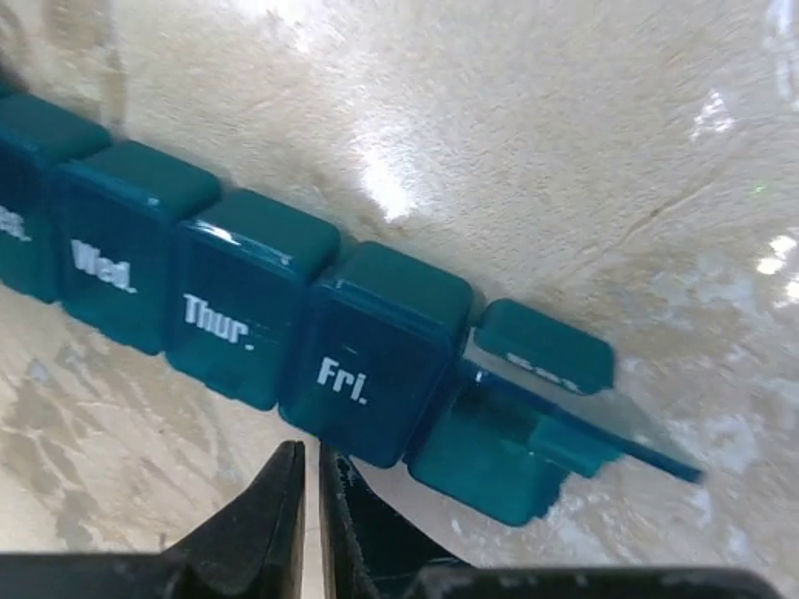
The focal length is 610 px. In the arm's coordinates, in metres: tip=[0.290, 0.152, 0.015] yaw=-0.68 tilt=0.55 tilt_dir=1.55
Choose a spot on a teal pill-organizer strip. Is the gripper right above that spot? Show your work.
Teal pill-organizer strip: at (233, 282)
Going straight down, the gripper lands at: (323, 434)
Gap right in the picture ≈ -0.009 m
Gap up in the picture ≈ 0.047 m
Picture right, in the arm's axes = (cos(yaw), sin(yaw)) = (cos(-0.68), sin(-0.68)) = (0.778, -0.629)
Picture up, in the arm's axes = (-sin(yaw), cos(yaw)) = (0.629, 0.778)
Move = gap right × picture right + gap up × picture up = -0.009 × (0.778, -0.629) + 0.047 × (0.629, 0.778) = (0.023, 0.042) m
Goal = tip + move = (0.290, 0.152) + (0.023, 0.042) = (0.313, 0.194) m
Distance to move = √(0.023² + 0.042²) = 0.048 m
Lined up (within 0.02 m)? 0.048 ≥ 0.02, so no
